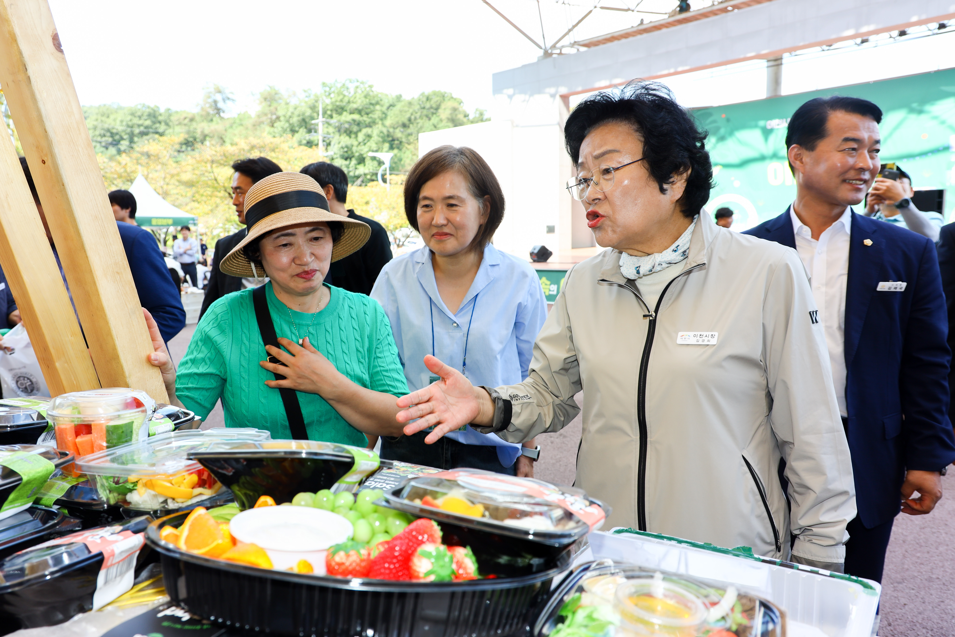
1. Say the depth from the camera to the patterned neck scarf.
1.39 m
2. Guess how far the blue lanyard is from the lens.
1.93 m
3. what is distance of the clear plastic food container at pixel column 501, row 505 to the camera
0.88 m
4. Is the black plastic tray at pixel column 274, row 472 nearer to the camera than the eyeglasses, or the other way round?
the black plastic tray
